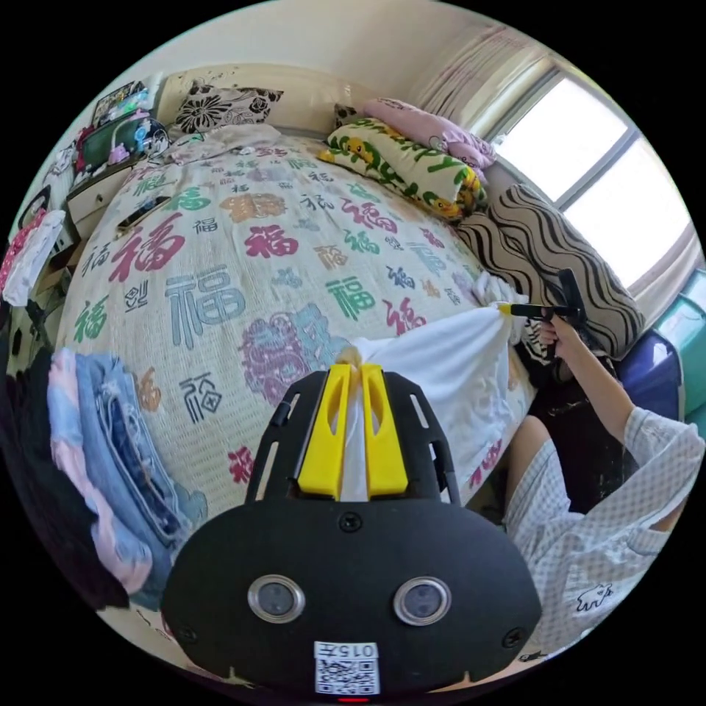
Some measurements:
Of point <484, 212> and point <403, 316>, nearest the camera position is point <403, 316>.
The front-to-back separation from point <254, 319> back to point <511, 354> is 39.1cm.
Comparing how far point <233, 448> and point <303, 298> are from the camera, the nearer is point <233, 448>.
